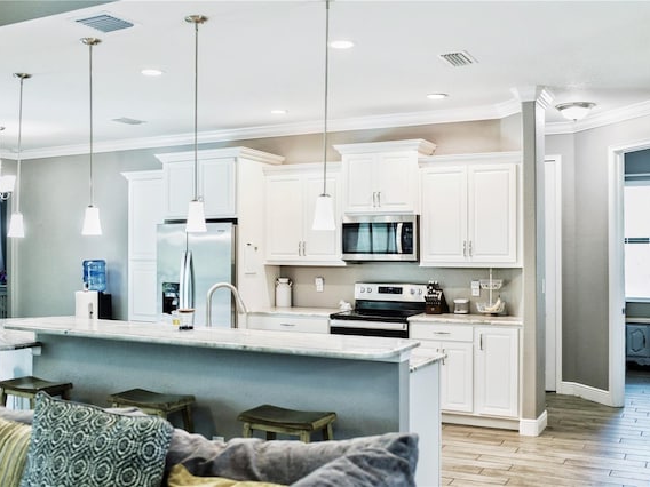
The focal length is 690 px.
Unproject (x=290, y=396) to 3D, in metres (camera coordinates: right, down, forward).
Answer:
(-0.17, 0.73, 3.28)

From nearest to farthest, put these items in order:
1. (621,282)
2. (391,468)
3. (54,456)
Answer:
(391,468), (54,456), (621,282)

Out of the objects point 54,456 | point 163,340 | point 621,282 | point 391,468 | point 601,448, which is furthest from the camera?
point 621,282

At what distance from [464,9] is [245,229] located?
11.0 feet

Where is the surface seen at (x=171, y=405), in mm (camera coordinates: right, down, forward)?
(-744, 783, 3329)

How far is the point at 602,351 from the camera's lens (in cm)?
634

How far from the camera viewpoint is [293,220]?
6504mm

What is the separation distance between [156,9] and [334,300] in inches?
147

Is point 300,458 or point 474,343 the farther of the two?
point 474,343

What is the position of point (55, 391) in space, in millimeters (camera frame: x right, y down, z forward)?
(-1478, 813, 3776)

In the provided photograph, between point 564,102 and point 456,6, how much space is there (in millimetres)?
2584

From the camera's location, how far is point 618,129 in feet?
20.0

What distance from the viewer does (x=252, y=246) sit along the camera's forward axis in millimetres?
6454

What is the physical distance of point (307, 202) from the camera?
6442 mm

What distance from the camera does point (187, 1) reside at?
3376mm

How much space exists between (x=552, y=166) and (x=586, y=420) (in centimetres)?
243

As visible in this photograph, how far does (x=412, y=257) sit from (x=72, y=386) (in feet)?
9.92

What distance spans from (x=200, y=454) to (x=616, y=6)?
9.75ft

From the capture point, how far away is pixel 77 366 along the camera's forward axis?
13.0 ft

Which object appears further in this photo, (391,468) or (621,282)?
(621,282)

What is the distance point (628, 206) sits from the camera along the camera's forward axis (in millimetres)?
8392

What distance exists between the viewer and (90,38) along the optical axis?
3987 millimetres

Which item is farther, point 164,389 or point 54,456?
point 164,389
